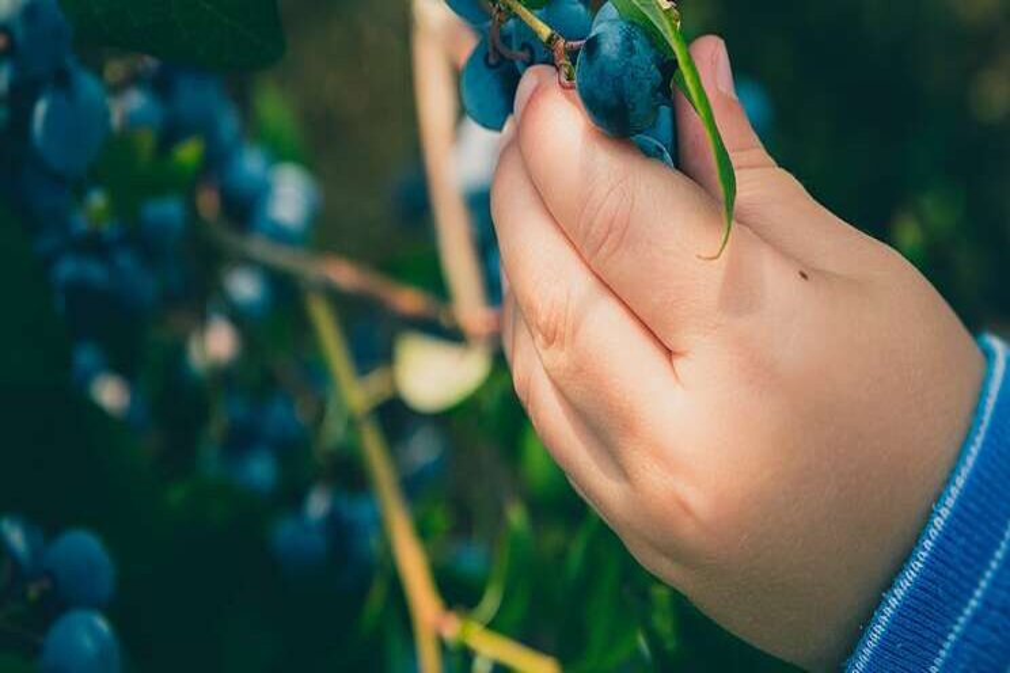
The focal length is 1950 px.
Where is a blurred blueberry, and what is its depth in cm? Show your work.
Position in the image: (71, 122)
Endpoints: (61, 174), (80, 68)
Span in pixels = √((80 - 61)² + (174 - 68)²) = 108 px
Actual span ≈ 1.8 cm
Depth = focal length × actual span / span in pixels = 1950 × 1.8 / 108 = 32.5 cm
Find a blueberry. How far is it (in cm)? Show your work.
Position in the image: (621, 79)
Endpoints: (614, 22), (627, 136)
Span in pixels = √((627 - 614)² + (136 - 22)²) = 115 px
Actual span ≈ 1.5 cm
Depth = focal length × actual span / span in pixels = 1950 × 1.5 / 115 = 25.4 cm
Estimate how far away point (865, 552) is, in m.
0.286
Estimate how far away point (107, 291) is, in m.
0.377
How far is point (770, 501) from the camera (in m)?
0.279
